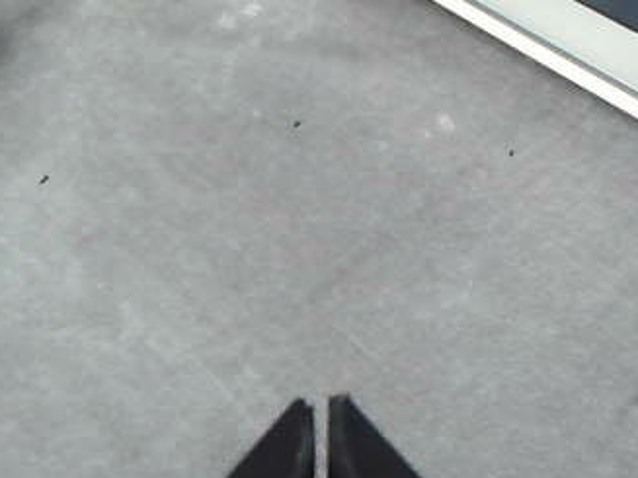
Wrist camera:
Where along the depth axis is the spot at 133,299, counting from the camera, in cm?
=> It's about 37.7 cm away.
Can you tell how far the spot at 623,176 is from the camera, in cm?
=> I'd estimate 37.0 cm.
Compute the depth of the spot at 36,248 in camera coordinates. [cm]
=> Around 39.7 cm.
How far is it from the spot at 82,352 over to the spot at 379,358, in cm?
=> The distance is about 12.4 cm.
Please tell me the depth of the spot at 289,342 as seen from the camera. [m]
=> It's about 0.357 m away.
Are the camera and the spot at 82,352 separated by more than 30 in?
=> no
